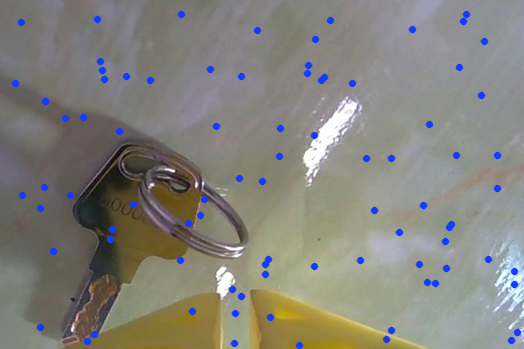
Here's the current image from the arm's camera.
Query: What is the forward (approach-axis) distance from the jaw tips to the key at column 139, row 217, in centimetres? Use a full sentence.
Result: The approach-axis offset between the TCP and the key at column 139, row 217 is 0.6 cm.
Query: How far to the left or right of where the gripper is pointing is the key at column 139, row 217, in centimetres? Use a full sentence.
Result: Seen from the wrist camera, the key at column 139, row 217 is offset from the fingertips by 2.0 cm to the left.
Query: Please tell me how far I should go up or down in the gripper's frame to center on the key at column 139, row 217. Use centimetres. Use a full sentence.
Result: In the eye-in-hand camera, the up/down gap between the gripper's aim and the key at column 139, row 217 is 2.0 cm up.
